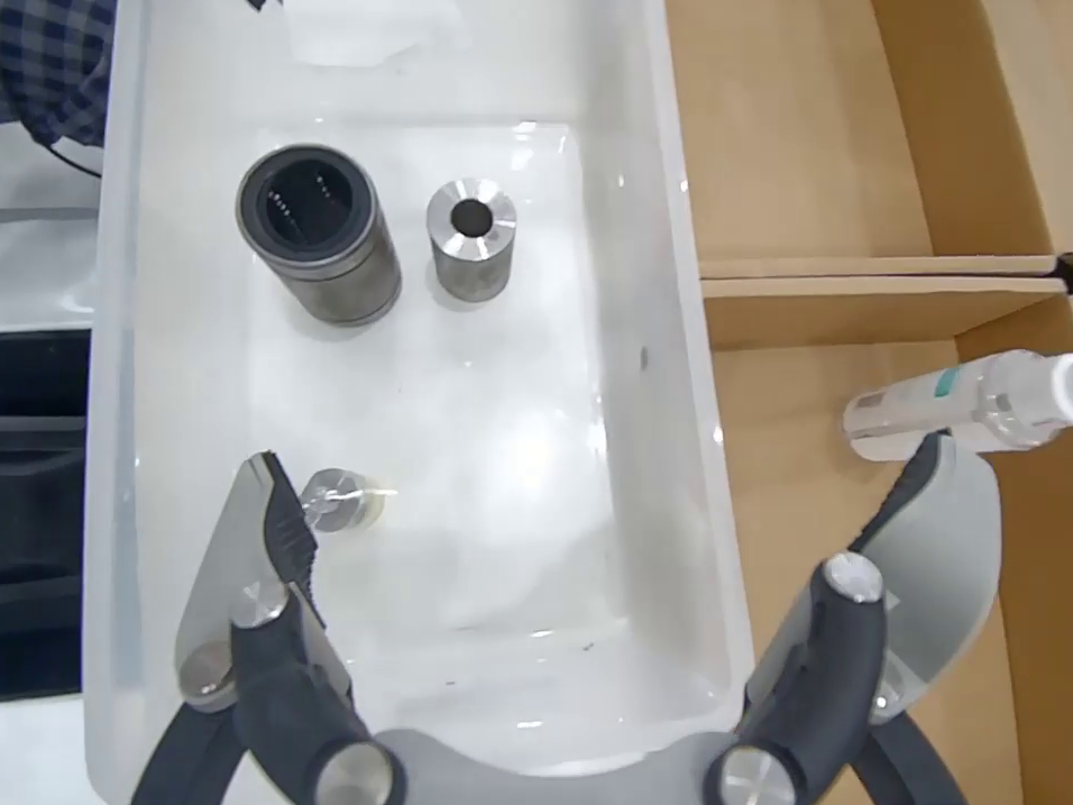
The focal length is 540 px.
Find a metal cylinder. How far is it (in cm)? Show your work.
Pixel: (311, 216)
Endpoints: (263, 159), (391, 304)
Span in the image = sqrt((391 - 263)**2 + (304 - 159)**2) = 193 px
Actual span ~ 7.7 cm
Distance from the camera = focal length * actual span / span in the image = 540 * 7.7 / 193 = 21.5 cm
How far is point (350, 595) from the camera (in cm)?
24.7
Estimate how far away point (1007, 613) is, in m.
0.29
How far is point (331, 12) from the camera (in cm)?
21.6
